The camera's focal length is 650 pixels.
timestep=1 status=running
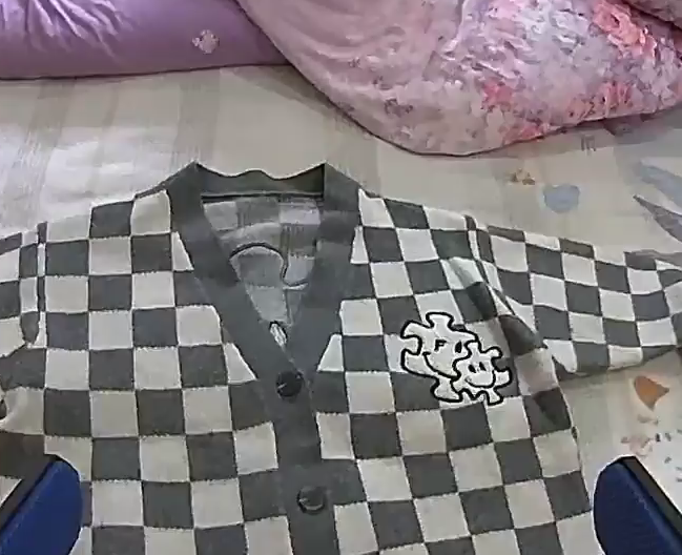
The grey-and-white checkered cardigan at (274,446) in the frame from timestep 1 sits 57.8 centimeters from the camera.
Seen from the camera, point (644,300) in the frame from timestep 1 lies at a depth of 73.5 centimeters.
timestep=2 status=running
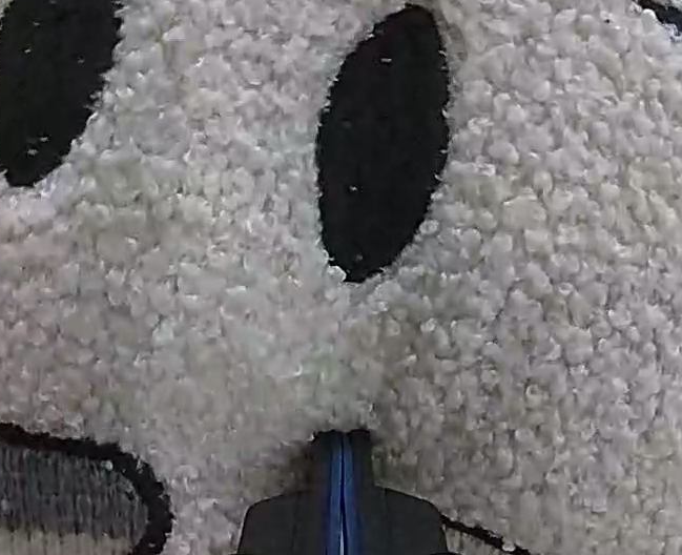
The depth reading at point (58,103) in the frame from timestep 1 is 82.3 centimeters.
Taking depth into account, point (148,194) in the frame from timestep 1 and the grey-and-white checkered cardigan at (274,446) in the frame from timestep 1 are 32.8 centimeters apart.
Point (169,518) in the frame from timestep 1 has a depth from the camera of 52.7 centimeters.
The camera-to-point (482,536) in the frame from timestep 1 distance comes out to 55.3 centimeters.
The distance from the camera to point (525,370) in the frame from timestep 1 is 65.2 centimeters.
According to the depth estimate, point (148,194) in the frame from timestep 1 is 71.8 centimeters from the camera.
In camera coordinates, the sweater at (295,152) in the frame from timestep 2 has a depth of 11.1 centimeters.
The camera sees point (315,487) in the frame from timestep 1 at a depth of 55.6 centimeters.
